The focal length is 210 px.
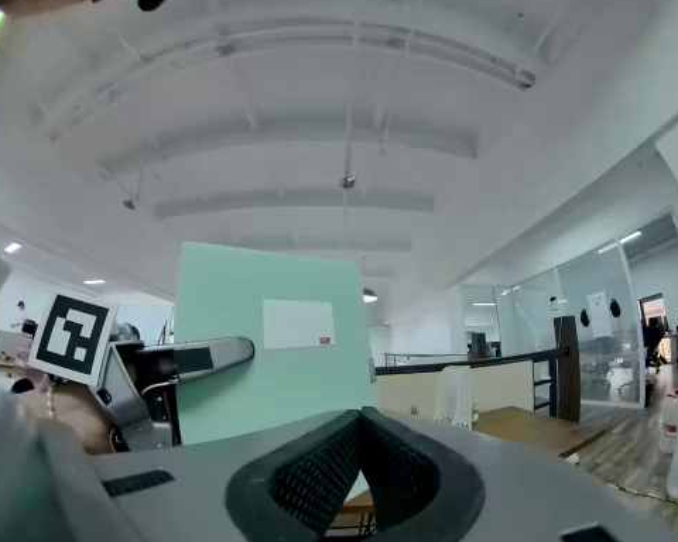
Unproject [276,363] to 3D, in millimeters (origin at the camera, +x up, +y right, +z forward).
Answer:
(-106, -75, 231)

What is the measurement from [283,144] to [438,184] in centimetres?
242.5

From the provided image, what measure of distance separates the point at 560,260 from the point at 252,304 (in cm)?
451.4

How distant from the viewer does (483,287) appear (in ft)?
13.172

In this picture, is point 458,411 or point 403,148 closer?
point 458,411

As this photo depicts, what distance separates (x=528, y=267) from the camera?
323.2 cm

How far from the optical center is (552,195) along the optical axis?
1.275 meters

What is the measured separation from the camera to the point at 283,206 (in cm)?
376.3

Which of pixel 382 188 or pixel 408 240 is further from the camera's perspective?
pixel 408 240

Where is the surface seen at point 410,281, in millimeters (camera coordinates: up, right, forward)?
(-235, 1727, 4987)

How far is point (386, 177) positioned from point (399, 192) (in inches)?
17.23

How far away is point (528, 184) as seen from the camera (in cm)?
154.7

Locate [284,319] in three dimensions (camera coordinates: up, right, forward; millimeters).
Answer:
(-59, -68, 257)

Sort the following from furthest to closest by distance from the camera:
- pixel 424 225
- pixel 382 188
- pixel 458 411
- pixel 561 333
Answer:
pixel 424 225 > pixel 382 188 > pixel 561 333 > pixel 458 411

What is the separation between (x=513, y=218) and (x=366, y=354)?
239.0 centimetres

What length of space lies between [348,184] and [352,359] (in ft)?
7.552

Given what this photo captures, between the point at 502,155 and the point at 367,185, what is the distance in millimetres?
2044

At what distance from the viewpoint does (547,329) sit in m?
2.743

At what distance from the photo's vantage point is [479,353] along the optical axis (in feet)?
7.482

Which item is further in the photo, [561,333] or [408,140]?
[408,140]

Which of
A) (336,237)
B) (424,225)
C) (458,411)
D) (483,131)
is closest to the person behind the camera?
(458,411)

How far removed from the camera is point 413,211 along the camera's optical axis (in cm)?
386.4

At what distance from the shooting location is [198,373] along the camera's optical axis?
16.5 cm
